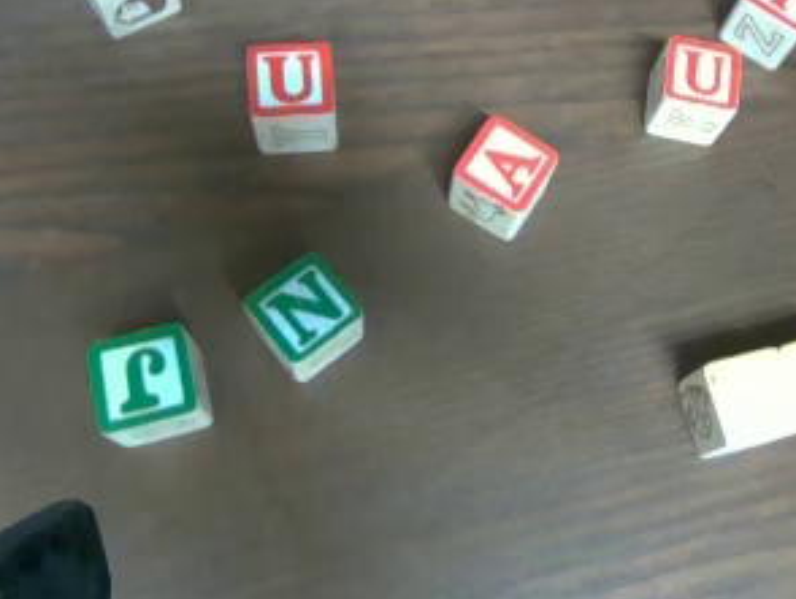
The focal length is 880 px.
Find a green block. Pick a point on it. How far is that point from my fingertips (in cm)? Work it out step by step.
Where the fingertips would meet: pixel (513, 554), depth ≈ 9.5 cm
Green block: pixel (304, 307), depth ≈ 28.9 cm
Ahead = object depth - fingertip depth = 28.9 - 9.5 = 19.4 cm
Right of the fingertips ≈ -7.1 cm
Down from the fingertips ≈ -1.3 cm
Total distance = sqrt(ahead^2 + right^2 + down^2) = sqrt(19.4^2 + (-7.1)^2 + (-1.3)^2) = 20.7 cm
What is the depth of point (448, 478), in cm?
30.5
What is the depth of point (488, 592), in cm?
29.4
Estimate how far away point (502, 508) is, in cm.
30.4
